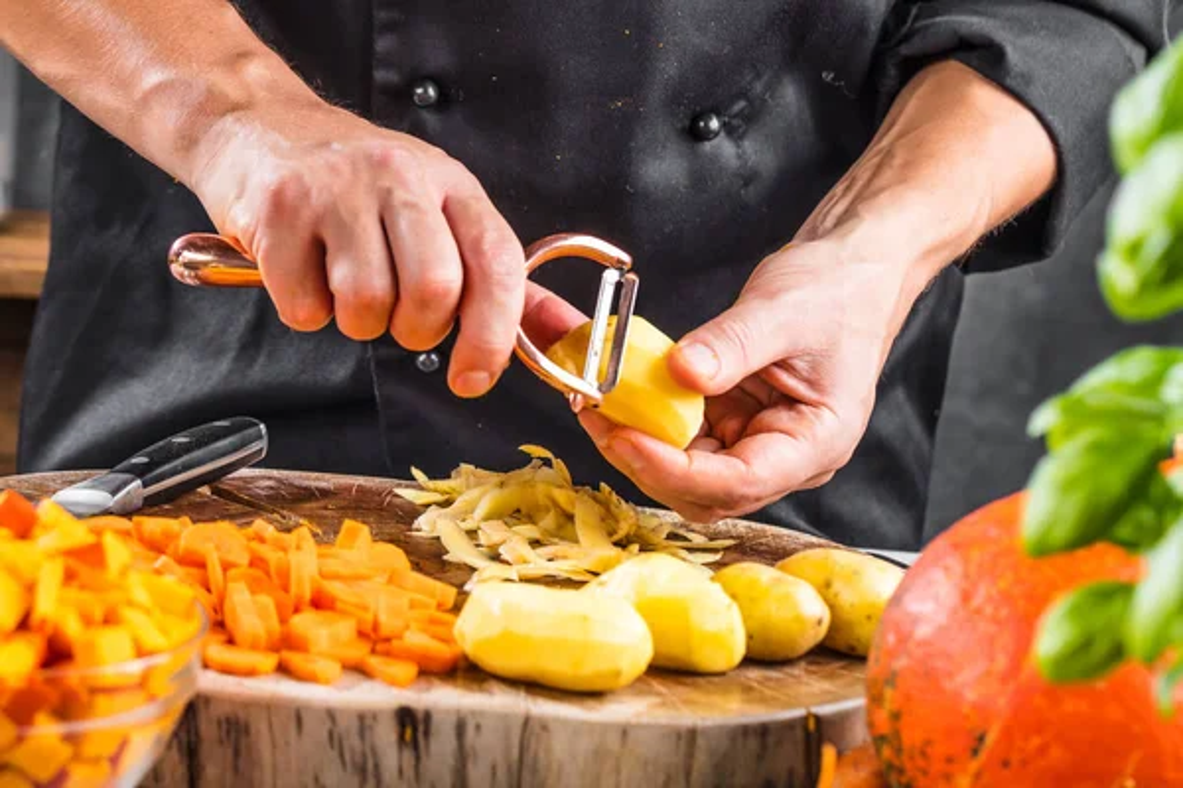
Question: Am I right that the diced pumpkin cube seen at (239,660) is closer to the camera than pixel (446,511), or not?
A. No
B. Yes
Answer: B

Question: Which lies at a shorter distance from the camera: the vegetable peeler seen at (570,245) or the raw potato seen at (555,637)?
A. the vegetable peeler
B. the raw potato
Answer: B

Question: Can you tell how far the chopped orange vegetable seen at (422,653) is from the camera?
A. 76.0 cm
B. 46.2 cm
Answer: A

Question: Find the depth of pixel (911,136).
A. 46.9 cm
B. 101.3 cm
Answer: B

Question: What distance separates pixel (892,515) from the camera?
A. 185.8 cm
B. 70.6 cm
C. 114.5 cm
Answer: C

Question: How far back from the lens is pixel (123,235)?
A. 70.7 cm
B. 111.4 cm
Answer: B

